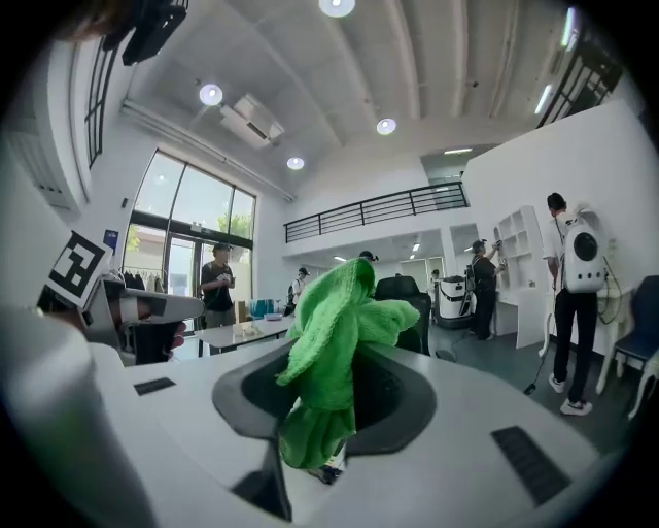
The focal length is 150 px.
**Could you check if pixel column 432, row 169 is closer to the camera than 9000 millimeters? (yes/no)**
yes

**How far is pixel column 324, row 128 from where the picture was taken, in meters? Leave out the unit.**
4.199

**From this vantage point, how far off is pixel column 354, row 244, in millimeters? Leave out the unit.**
4795

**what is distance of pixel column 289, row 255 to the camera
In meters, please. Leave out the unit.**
5.722

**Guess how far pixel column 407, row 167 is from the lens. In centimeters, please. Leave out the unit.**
417.2

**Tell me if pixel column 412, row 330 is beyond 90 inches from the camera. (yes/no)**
no

